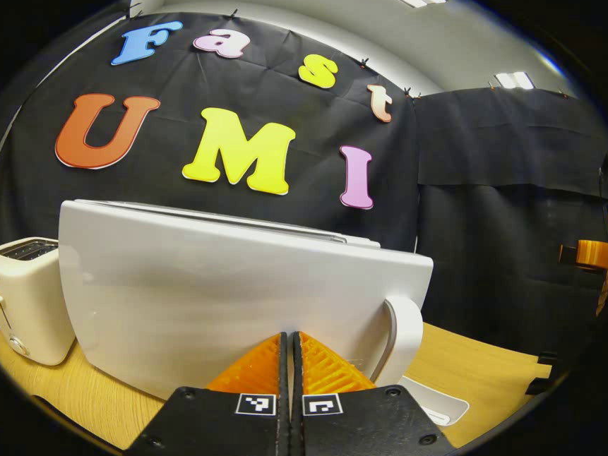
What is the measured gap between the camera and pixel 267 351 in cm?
10.8

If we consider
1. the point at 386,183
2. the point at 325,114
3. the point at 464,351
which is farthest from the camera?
the point at 386,183

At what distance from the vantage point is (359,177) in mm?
839

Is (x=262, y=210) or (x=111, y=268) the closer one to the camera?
(x=111, y=268)

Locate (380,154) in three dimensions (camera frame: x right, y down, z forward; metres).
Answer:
(0.337, -0.365, 0.902)

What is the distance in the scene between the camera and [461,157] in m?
0.839

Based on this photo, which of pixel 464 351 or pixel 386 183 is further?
pixel 386 183

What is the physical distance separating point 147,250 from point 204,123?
61.7 centimetres

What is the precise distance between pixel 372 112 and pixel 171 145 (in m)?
0.851

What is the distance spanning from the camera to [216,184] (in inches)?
23.16

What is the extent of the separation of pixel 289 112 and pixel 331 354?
0.806m

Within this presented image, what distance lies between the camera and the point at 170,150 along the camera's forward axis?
1.660ft

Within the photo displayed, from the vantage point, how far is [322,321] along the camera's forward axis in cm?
13.0

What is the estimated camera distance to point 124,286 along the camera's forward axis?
0.096 meters

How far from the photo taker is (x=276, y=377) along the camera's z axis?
3.25 inches

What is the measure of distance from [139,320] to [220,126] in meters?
0.649

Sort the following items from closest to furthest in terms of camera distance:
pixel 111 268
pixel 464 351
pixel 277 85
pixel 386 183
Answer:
pixel 111 268 < pixel 464 351 < pixel 277 85 < pixel 386 183

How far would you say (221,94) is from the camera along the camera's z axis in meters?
0.568

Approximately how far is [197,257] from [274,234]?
0.045 meters

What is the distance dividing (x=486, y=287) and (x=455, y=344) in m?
0.506

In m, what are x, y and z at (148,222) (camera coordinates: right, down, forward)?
(-0.083, -0.004, 0.100)

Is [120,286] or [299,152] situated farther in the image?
[299,152]

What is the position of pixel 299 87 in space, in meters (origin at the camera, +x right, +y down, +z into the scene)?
(-0.013, -0.617, 0.711)
